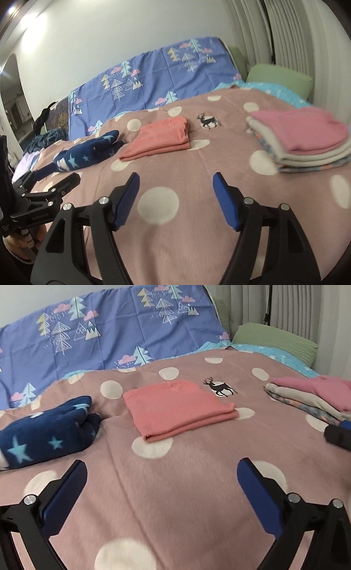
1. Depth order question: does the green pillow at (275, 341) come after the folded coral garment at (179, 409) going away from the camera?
yes
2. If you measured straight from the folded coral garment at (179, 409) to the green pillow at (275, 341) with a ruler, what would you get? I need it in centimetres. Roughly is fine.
81
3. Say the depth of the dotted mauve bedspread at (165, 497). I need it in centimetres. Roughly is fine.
21
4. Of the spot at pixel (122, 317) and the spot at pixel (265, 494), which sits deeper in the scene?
spot at pixel (122, 317)
